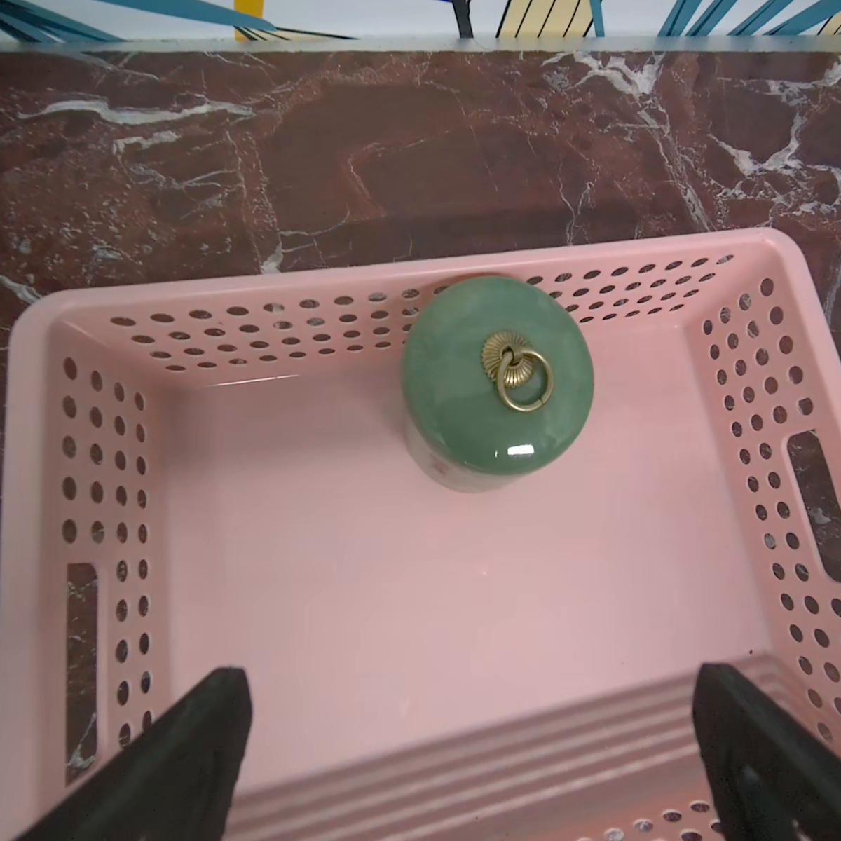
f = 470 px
[request] Quick one: depth of the pink basket at (31, 436) in m? Tell me briefly.
[reply] In camera coordinates, the pink basket at (31, 436) has a depth of 0.165 m.
[request] Checking: how far is the green tea canister at (497, 380) from my camera right now in m? Tell me briefly.
[reply] Along the camera's viewing axis, the green tea canister at (497, 380) is 0.178 m out.
[request] how wide would u say the green tea canister at (497, 380) is
Answer in m. Tell me briefly.
[reply] The real-world width of the green tea canister at (497, 380) is close to 0.077 m.
